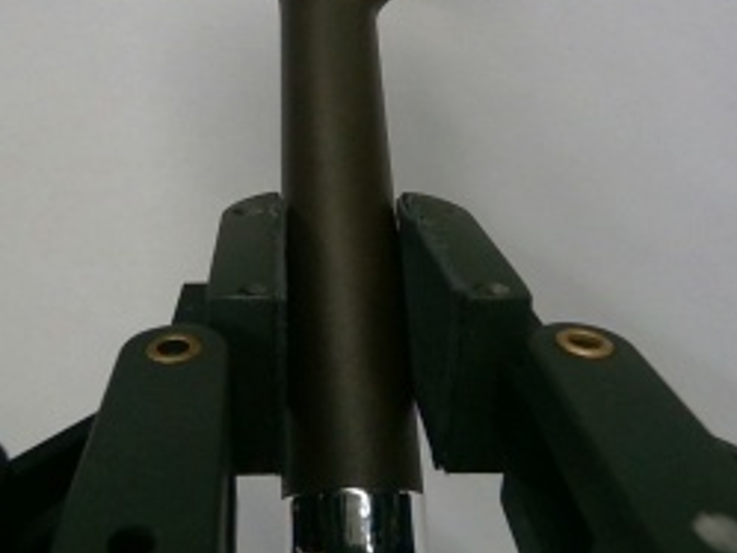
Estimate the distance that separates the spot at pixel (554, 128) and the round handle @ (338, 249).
15.2 cm.

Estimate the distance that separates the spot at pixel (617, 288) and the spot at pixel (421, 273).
12.1 cm.

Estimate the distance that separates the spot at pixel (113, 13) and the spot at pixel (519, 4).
16.7 cm.

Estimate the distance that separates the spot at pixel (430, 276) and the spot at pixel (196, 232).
13.8 cm.

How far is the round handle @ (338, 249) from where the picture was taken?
8.8 cm.

